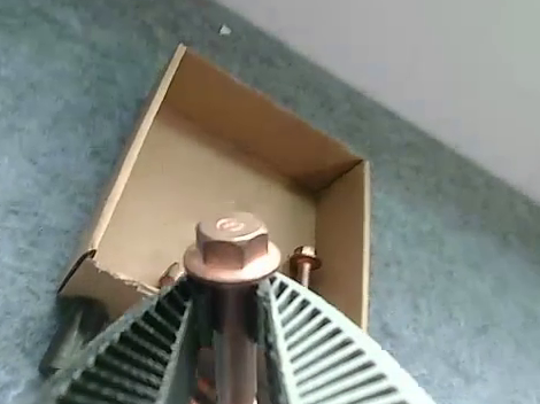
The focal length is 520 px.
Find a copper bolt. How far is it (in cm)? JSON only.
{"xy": [305, 261], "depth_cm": 32.6}
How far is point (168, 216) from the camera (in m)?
0.300
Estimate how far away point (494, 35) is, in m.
0.437
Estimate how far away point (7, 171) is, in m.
0.266
